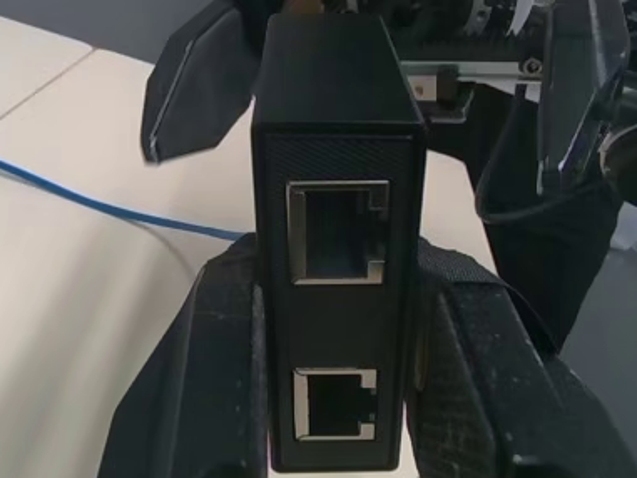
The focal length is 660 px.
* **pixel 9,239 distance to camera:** 0.359m
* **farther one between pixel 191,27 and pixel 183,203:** pixel 183,203
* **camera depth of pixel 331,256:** 0.079m
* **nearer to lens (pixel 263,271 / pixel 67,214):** pixel 263,271
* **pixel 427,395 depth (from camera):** 0.078m
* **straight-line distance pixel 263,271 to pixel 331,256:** 0.009m
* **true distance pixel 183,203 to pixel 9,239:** 0.119m
